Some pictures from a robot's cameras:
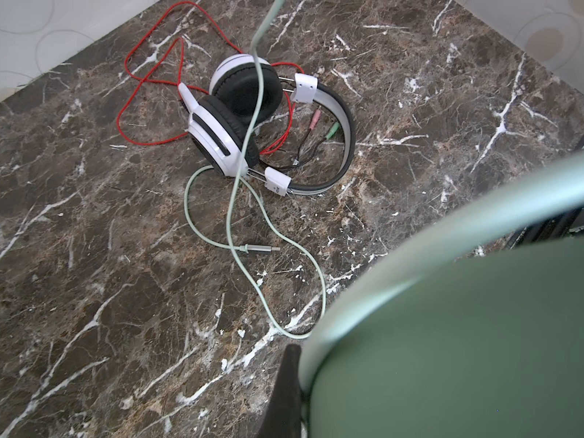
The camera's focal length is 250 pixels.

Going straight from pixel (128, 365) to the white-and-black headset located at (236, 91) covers 0.348m.
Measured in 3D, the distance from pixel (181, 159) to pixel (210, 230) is 0.117m.
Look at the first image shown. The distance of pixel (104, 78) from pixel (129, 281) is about 0.321m.
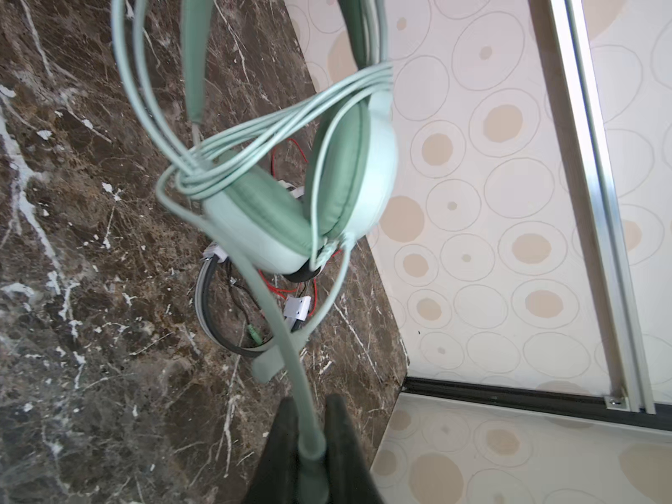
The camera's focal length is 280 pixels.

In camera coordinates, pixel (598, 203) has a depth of 0.473m.
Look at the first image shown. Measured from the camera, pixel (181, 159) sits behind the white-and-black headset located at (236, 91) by 0.073m.
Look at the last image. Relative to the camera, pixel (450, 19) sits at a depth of 0.495m.
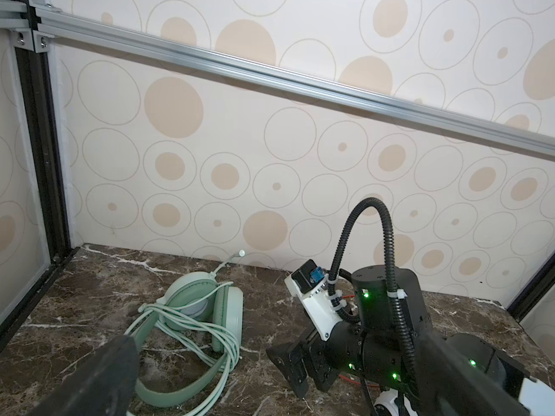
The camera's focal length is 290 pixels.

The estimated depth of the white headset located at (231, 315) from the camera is 0.472m.
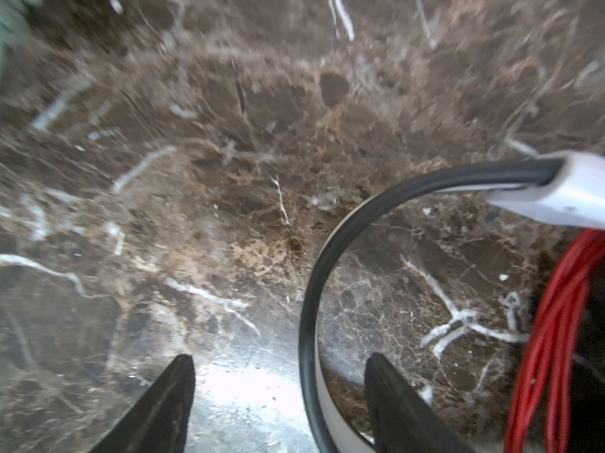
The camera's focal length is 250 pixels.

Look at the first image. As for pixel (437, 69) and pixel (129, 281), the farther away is pixel (437, 69).
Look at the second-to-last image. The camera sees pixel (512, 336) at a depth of 0.737m.
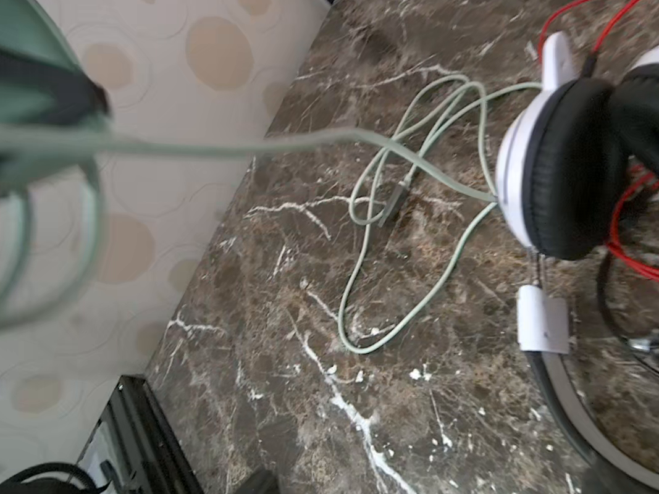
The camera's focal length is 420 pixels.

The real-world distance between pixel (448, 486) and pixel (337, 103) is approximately 0.479m.
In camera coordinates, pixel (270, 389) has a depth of 0.468m.
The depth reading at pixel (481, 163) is 0.354m.
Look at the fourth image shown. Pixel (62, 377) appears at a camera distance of 0.136m.
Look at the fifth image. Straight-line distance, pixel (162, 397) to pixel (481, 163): 0.536m.
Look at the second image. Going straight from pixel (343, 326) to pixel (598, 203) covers 0.456m.
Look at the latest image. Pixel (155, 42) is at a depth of 0.712m.
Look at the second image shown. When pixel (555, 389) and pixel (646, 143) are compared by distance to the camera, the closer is pixel (646, 143).
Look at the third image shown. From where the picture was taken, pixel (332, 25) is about 0.462m away.
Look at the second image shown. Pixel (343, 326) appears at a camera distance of 0.578m.
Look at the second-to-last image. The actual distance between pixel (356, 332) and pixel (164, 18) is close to 0.190m.
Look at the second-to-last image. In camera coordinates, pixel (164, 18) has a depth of 0.127m.
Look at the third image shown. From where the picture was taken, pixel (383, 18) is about 0.461m away.
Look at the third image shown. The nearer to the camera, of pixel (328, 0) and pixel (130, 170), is pixel (328, 0).
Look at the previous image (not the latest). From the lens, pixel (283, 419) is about 0.148m away.
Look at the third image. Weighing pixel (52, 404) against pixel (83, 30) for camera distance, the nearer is pixel (52, 404).
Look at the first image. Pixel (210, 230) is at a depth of 0.359m.
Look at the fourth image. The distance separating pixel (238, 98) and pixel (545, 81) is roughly 0.160m.
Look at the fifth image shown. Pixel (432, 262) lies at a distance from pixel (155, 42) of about 0.576m.
